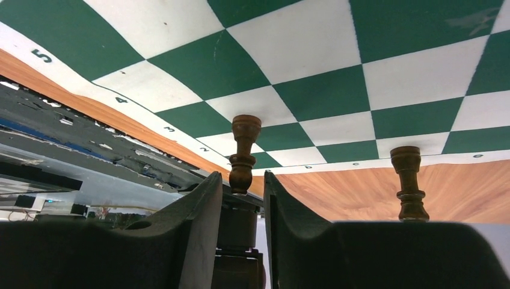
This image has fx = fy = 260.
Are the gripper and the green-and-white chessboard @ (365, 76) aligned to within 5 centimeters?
Nope.
